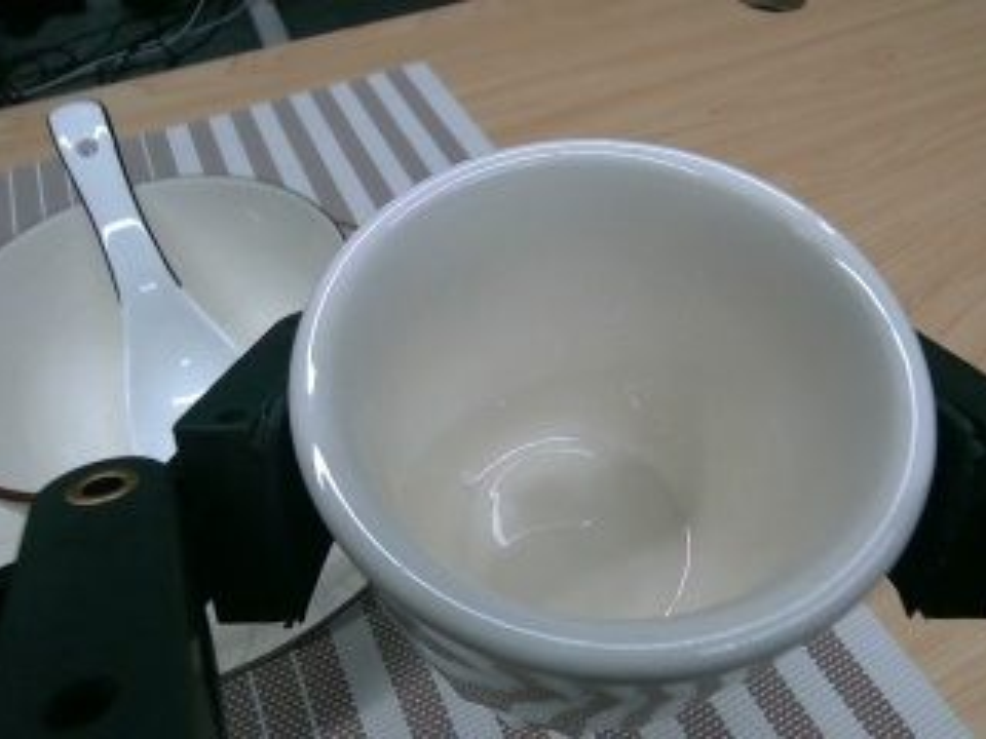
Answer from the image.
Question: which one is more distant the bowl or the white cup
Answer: The bowl, it's more distant.

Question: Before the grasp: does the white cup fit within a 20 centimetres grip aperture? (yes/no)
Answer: Yes

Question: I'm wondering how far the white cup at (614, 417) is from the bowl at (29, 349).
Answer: It comes to 18.3 centimetres.

